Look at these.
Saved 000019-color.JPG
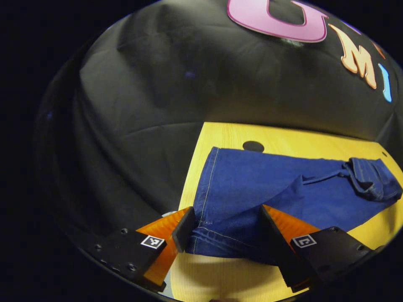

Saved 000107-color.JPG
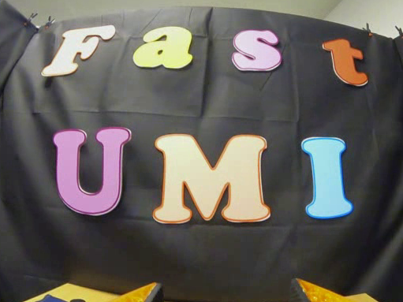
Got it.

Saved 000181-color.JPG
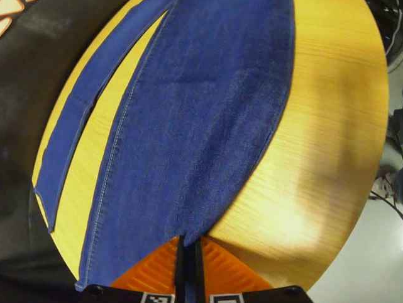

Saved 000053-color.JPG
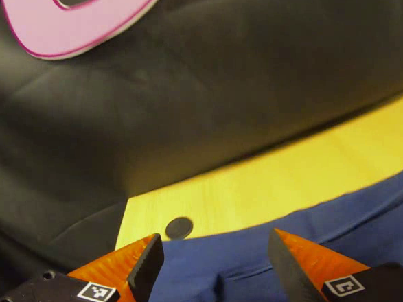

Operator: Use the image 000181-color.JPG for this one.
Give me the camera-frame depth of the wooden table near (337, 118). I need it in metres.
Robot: Roughly 0.100 m.
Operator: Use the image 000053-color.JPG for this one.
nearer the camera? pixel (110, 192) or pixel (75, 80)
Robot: The closer one is pixel (75, 80).
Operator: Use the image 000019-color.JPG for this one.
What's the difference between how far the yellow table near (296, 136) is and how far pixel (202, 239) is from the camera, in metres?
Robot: About 0.229 m further away.
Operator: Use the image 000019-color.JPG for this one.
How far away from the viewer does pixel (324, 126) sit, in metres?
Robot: Pixel (324, 126) sits about 0.352 m away.
